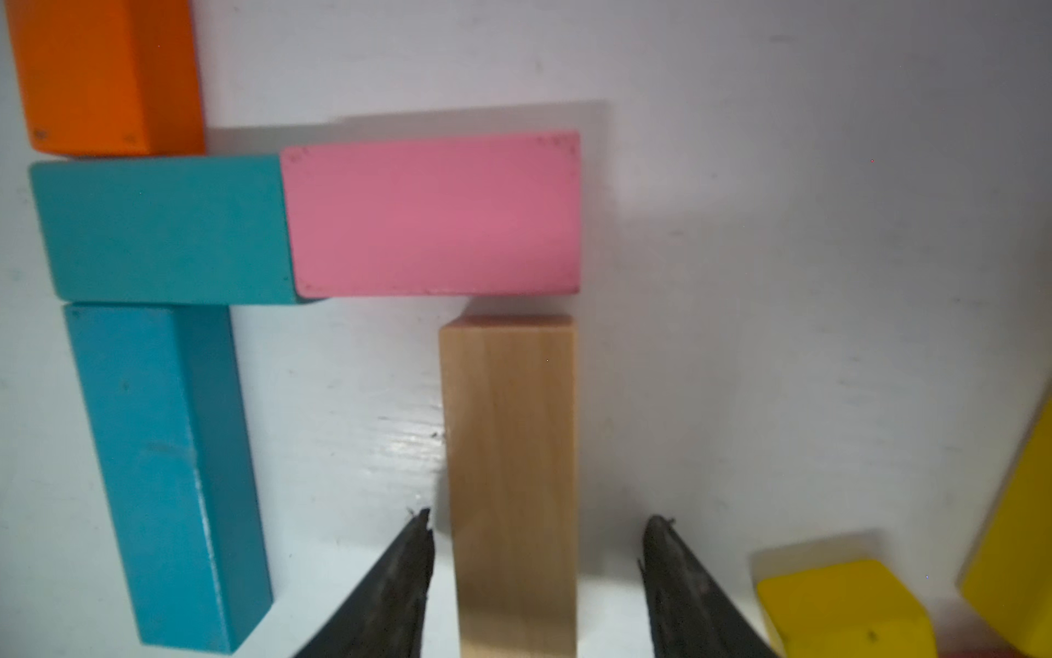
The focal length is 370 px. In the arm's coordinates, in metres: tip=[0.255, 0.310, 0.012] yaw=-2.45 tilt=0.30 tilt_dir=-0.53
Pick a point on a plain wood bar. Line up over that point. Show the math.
Plain wood bar: pixel (510, 455)
Where the gripper would land: (545, 541)
Error right in the image ≈ -0.008 m
Error up in the image ≈ 0.026 m
Image right, in the arm's axes = (cos(yaw), sin(yaw)) = (cos(-2.45), sin(-2.45)) = (-0.770, -0.638)
Image up, in the arm's axes = (-sin(yaw), cos(yaw)) = (0.638, -0.770)
Move = error right × image right + error up × image up = -0.008 × (-0.770, -0.638) + 0.026 × (0.638, -0.770) = (0.023, -0.015) m
Goal = tip + move = (0.255, 0.310) + (0.023, -0.015) = (0.278, 0.295) m
Distance to move = √(0.023² + (-0.015)²) = 0.027 m
Already lined up (within 0.02 m)? 0.027 ≥ 0.02, so no
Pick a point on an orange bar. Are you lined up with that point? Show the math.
Orange bar: pixel (107, 74)
Where the gripper would land: (545, 541)
Error right in the image ≈ -0.089 m
Error up in the image ≈ 0.100 m
Image right, in the arm's axes = (cos(yaw), sin(yaw)) = (cos(-2.45), sin(-2.45)) = (-0.770, -0.638)
Image up, in the arm's axes = (-sin(yaw), cos(yaw)) = (0.638, -0.770)
Move = error right × image right + error up × image up = -0.089 × (-0.770, -0.638) + 0.100 × (0.638, -0.770) = (0.132, -0.020) m
Goal = tip + move = (0.255, 0.310) + (0.132, -0.020) = (0.387, 0.290) m
Distance to move = √(0.132² + (-0.020)²) = 0.134 m
Lined up (within 0.02 m)? 0.134 ≥ 0.02, so no
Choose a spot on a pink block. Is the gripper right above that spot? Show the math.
Pink block: pixel (432, 214)
Where the gripper would land: (545, 541)
Error right in the image ≈ -0.023 m
Error up in the image ≈ 0.074 m
Image right, in the arm's axes = (cos(yaw), sin(yaw)) = (cos(-2.45), sin(-2.45)) = (-0.770, -0.638)
Image up, in the arm's axes = (-sin(yaw), cos(yaw)) = (0.638, -0.770)
Move = error right × image right + error up × image up = -0.023 × (-0.770, -0.638) + 0.074 × (0.638, -0.770) = (0.065, -0.042) m
Goal = tip + move = (0.255, 0.310) + (0.065, -0.042) = (0.320, 0.268) m
Distance to move = √(0.065² + (-0.042)²) = 0.077 m
Lined up (within 0.02 m)? 0.077 ≥ 0.02, so no
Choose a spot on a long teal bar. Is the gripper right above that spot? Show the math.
Long teal bar: pixel (166, 467)
Where the gripper would land: (545, 541)
Error right in the image ≈ -0.094 m
Error up in the image ≈ 0.018 m
Image right, in the arm's axes = (cos(yaw), sin(yaw)) = (cos(-2.45), sin(-2.45)) = (-0.770, -0.638)
Image up, in the arm's axes = (-sin(yaw), cos(yaw)) = (0.638, -0.770)
Move = error right × image right + error up × image up = -0.094 × (-0.770, -0.638) + 0.018 × (0.638, -0.770) = (0.084, 0.046) m
Goal = tip + move = (0.255, 0.310) + (0.084, 0.046) = (0.339, 0.356) m
Distance to move = √(0.084² + 0.046²) = 0.096 m
Lined up (within 0.02 m)? 0.096 ≥ 0.02, so no
